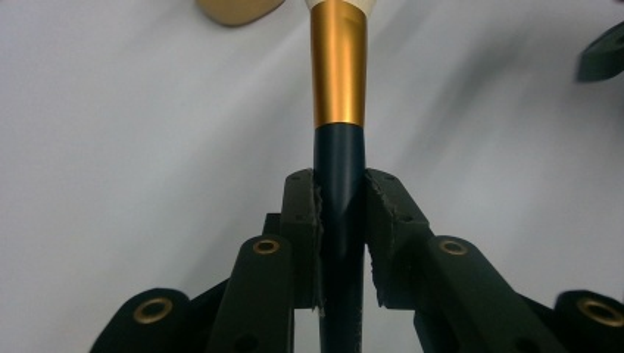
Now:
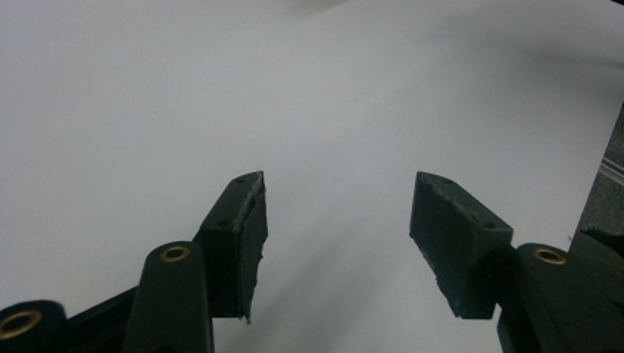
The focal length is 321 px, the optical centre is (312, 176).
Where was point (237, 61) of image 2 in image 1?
[166, 164]
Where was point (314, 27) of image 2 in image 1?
[256, 76]
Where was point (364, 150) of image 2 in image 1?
hidden
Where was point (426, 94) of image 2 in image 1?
[411, 155]
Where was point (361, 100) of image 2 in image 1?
hidden
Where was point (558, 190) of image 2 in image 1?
[590, 270]
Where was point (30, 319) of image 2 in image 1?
on the gripper
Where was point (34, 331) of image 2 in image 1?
on the gripper
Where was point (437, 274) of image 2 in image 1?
on the gripper
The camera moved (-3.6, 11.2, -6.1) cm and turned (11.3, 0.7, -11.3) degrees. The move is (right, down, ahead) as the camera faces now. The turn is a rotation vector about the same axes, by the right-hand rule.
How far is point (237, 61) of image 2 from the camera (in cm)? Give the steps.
In image 1: (166, 164)
Lens distortion: small
With the camera's turn undone = (166, 164) rotated by (-11.3, -0.7, 11.3) degrees = (160, 198)
Shift in y = 198 - 61 = 137 px
Pixels from centre = 198 - 176 = 22 px
Depth = (focal length * move down - pixels from centre * move ahead) / shift = (321 * 11.2 - 22 * (-6.1)) / 137 = (3595.2 - (-134.2)) / 137 = 3729.4 / 137 = 27.2 cm
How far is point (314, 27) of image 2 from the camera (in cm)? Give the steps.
In image 1: (256, 76)
Lens distortion: small
With the camera's turn undone = (256, 76) rotated by (-11.3, -0.7, 11.3) degrees = (268, 133)
Shift in y = 133 - 27 = 106 px
Pixels from centre = 133 - 176 = -43 px
Depth = (focal length * move down - pixels from centre * move ahead) / shift = (321 * 11.2 - (-43) * (-6.1)) / 106 = (3595.2 - 262.3) / 106 = 3332.9 / 106 = 31.4 cm
